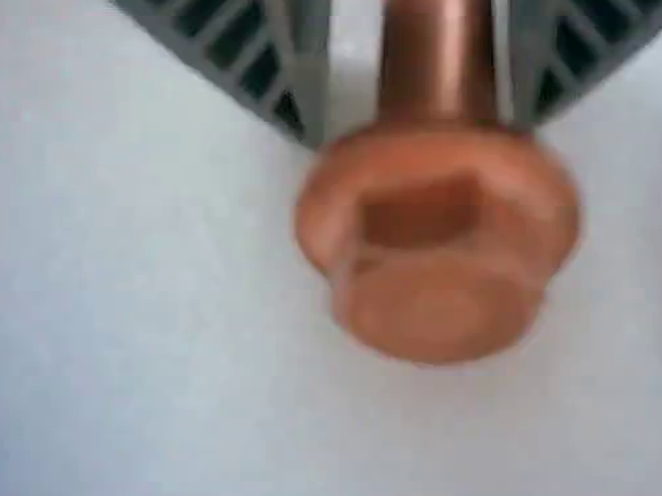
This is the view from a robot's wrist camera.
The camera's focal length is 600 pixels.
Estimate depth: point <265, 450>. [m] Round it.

Roughly 0.15 meters from the viewpoint.

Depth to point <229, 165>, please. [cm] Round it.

It's roughly 10 centimeters from the lens.

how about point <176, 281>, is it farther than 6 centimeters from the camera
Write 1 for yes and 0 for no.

1

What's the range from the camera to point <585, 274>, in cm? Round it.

The camera is 12 centimeters from point <585, 274>.

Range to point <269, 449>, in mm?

Roughly 152 millimeters from the viewpoint.

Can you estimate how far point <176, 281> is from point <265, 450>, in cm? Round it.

It comes to 6 centimeters.

